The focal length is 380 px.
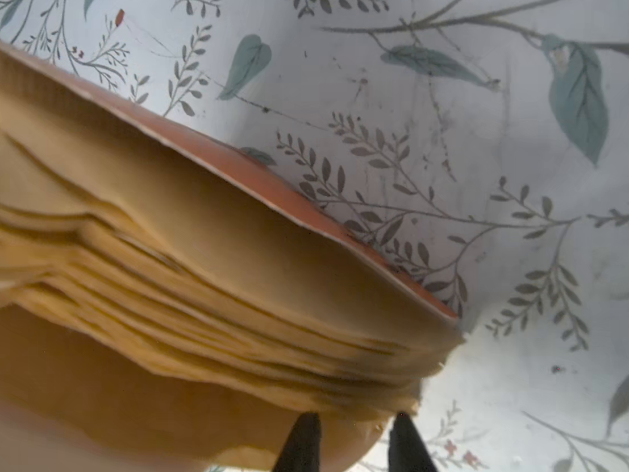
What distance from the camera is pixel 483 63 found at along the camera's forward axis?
12.1cm

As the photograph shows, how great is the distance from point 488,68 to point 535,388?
98mm

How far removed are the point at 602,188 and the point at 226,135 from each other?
0.145 metres

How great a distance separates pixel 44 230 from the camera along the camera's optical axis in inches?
2.79

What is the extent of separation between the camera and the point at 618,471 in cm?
10.5

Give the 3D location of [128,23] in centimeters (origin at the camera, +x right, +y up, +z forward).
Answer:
(-9.4, 10.3, 20.4)

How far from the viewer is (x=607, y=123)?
10.4cm

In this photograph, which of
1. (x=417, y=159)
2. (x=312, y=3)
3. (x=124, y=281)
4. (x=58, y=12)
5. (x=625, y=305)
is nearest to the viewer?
(x=124, y=281)

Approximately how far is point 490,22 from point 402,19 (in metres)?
0.032

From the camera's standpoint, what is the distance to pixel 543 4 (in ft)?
0.367

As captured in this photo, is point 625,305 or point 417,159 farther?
point 417,159

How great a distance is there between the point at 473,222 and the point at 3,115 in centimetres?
11.9

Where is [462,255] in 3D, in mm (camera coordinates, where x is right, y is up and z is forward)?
(50, -6, 125)

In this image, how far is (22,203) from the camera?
6.7 cm

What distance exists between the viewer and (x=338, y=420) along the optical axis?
10.3 centimetres

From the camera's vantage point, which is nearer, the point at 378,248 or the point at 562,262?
the point at 562,262

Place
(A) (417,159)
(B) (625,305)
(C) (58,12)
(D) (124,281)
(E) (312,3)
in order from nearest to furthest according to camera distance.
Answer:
1. (D) (124,281)
2. (B) (625,305)
3. (A) (417,159)
4. (E) (312,3)
5. (C) (58,12)

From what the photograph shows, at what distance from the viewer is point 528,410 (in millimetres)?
116

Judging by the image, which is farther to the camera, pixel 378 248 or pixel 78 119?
pixel 378 248

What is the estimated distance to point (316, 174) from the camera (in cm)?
15.2

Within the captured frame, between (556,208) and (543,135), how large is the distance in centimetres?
2.2

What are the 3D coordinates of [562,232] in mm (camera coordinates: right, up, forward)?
(77, 1, 111)
